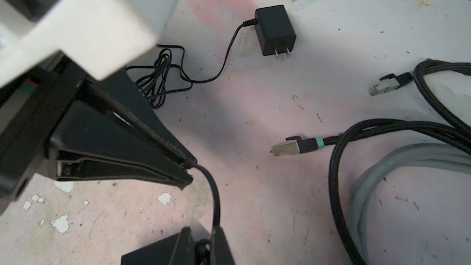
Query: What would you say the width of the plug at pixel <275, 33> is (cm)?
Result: About 3.9 cm
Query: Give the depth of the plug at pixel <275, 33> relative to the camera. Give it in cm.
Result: About 27.7 cm
